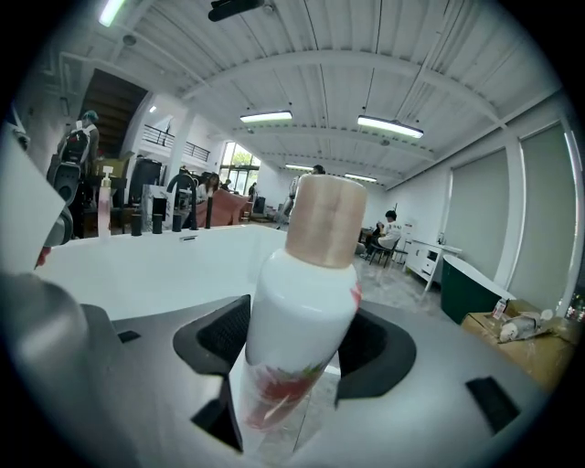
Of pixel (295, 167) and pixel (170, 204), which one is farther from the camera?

Pixel (295, 167)

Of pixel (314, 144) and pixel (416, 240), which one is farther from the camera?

Pixel (314, 144)

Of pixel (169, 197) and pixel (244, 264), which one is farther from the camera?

Pixel (169, 197)

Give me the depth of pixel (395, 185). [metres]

Roughly 4.36m

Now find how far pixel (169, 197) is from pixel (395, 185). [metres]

Roughly 6.76m

